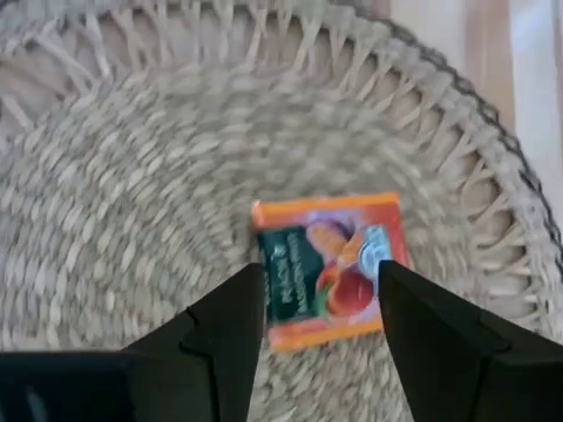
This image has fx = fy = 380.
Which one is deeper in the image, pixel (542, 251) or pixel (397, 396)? Pixel (542, 251).
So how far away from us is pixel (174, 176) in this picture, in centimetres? 17.8 centimetres.
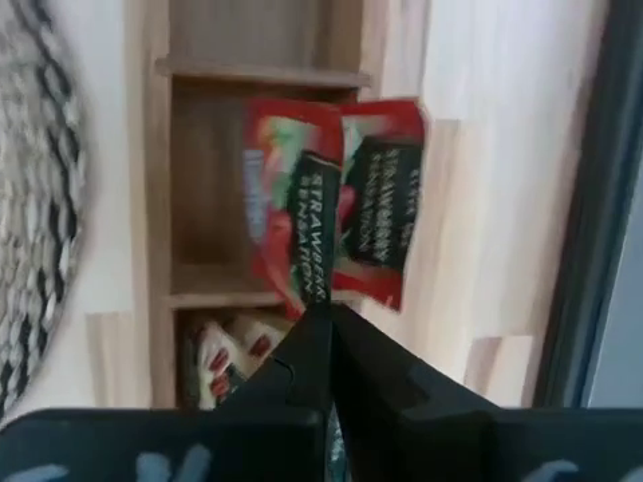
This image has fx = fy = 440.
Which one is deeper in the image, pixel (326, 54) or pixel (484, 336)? Pixel (484, 336).
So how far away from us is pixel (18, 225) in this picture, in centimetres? 16.4 centimetres.
